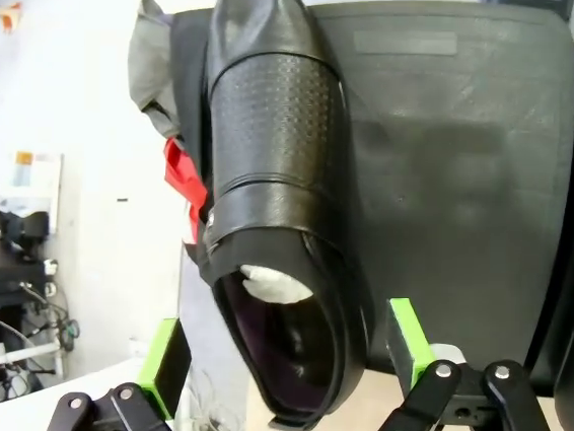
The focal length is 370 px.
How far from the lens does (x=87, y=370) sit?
1916mm

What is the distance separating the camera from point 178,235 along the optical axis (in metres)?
1.57

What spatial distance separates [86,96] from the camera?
189.1 centimetres

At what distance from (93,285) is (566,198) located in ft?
6.96

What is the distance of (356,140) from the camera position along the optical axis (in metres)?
0.22

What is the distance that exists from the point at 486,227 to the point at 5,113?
351.1 centimetres

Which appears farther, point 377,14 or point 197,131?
point 197,131

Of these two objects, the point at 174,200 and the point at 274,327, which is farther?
the point at 174,200

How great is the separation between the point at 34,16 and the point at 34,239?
197.9cm

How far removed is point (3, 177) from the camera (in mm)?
2401

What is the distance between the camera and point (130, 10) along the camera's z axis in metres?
1.76

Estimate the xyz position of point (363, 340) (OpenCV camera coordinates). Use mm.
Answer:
(45, 73, 203)

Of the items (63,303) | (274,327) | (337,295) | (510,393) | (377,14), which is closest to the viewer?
(510,393)

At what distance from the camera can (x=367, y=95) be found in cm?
21.2

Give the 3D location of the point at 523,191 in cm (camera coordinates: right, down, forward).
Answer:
(13.8, -1.4, 18.4)

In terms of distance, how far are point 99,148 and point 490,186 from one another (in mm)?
2022

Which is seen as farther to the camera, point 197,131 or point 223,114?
point 197,131

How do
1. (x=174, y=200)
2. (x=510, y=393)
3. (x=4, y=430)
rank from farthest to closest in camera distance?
1. (x=174, y=200)
2. (x=4, y=430)
3. (x=510, y=393)

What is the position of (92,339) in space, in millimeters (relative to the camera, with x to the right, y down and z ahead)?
(-1137, 728, 1872)

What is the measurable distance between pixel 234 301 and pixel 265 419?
0.771 feet

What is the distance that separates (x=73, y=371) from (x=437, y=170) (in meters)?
2.57

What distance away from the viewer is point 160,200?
1.62 m

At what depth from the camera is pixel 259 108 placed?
183mm
